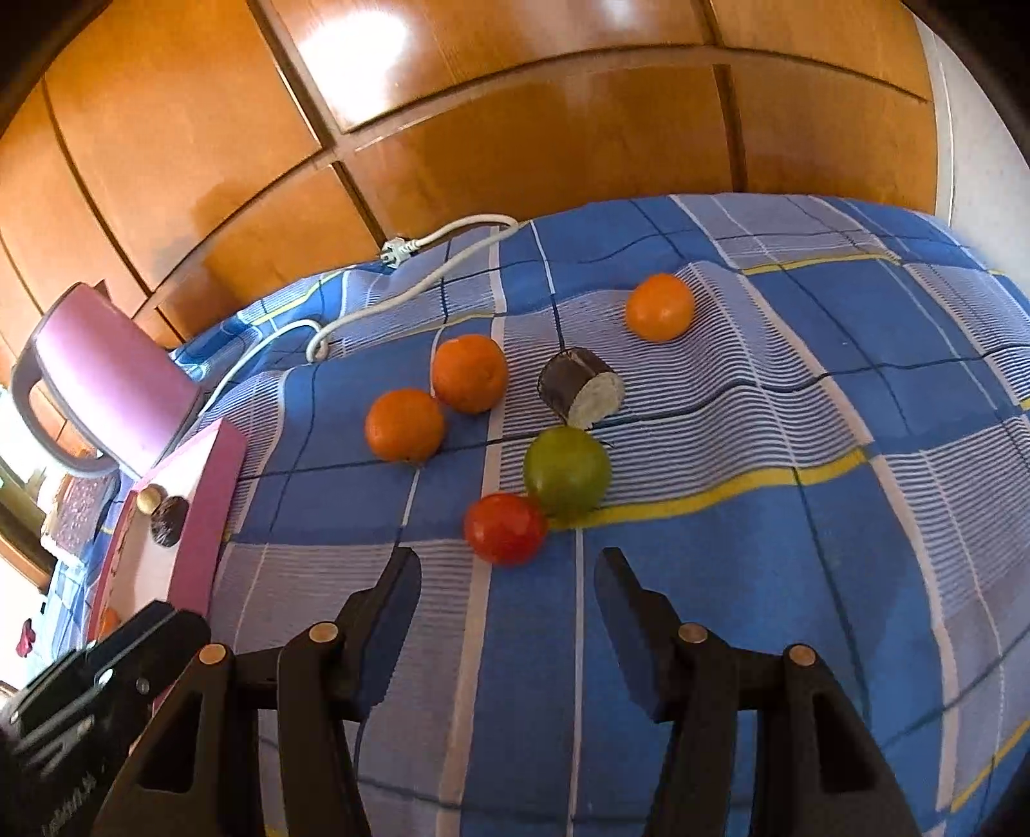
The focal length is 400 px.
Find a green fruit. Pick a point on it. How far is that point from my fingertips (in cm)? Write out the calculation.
Where the fingertips would meet: pixel (509, 558), depth ≈ 12.9 cm
Green fruit: pixel (566, 469), depth ≈ 13.6 cm
Ahead = object depth − fingertip depth = 13.6 − 12.9 = 0.7 cm
Right of the fingertips ≈ 2.0 cm
Down from the fingertips ≈ -3.0 cm
Distance = √(ahead² + right² + down²) = √(0.7² + 2.0² + (-3.0)²) = 3.7 cm
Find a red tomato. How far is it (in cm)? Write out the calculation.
Location: (506, 527)
Opposite edges: (464, 525), (546, 533)
Apparent span = √((546 − 464)² + (533 − 525)²) = 82 px
Real span ≈ 2.9 cm
Depth = focal length × real span ÷ apparent span = 400 × 2.9 ÷ 82 = 14.1 cm
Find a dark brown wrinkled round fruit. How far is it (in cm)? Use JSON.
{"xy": [169, 516], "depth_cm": 21.0}
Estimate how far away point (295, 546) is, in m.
0.185
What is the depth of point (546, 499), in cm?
13.8
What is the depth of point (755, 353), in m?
0.161
